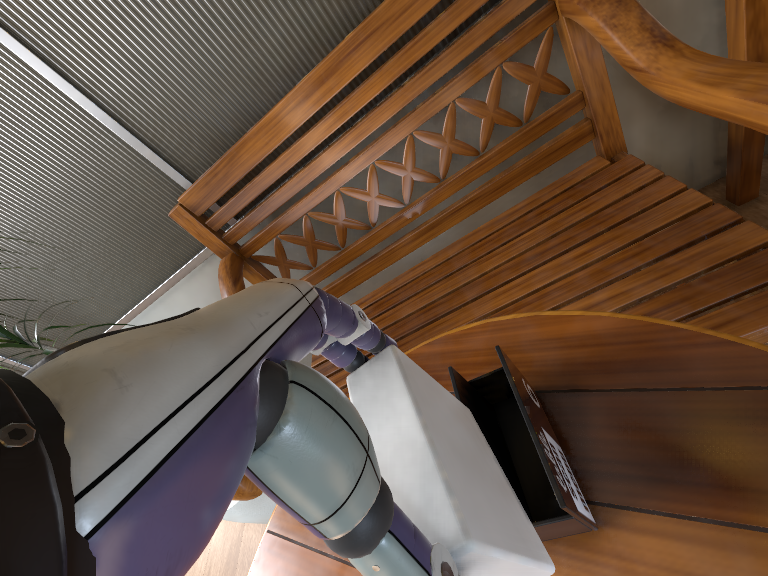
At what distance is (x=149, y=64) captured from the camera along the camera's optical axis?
0.779 meters

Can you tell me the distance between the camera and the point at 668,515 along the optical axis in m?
0.243

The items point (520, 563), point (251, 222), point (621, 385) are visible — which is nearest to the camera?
point (520, 563)

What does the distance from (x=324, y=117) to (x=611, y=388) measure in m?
0.817

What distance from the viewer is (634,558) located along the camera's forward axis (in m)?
0.240

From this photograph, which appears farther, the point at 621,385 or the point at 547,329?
the point at 547,329

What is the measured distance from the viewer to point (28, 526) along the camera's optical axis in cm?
3.5

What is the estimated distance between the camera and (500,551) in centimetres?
12.3

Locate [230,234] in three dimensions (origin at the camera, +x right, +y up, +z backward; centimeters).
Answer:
(-46.9, 16.3, -100.4)

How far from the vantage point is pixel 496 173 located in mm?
1036

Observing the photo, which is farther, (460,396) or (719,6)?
(719,6)

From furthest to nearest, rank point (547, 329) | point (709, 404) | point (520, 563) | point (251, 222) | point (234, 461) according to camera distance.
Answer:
point (251, 222), point (547, 329), point (709, 404), point (520, 563), point (234, 461)

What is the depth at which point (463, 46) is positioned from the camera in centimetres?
74.3

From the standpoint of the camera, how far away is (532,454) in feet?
1.027

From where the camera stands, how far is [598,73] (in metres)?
0.772

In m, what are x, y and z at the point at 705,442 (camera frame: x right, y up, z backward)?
(0.248, -0.119, -0.253)

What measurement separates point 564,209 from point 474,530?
920mm

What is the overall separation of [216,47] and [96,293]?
987mm

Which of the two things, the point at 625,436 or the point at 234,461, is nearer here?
the point at 234,461

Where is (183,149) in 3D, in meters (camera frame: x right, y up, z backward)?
(-0.555, 0.383, -0.909)

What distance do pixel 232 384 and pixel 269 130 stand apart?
0.911 meters

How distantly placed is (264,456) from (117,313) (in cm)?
157.8

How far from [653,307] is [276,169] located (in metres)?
0.911
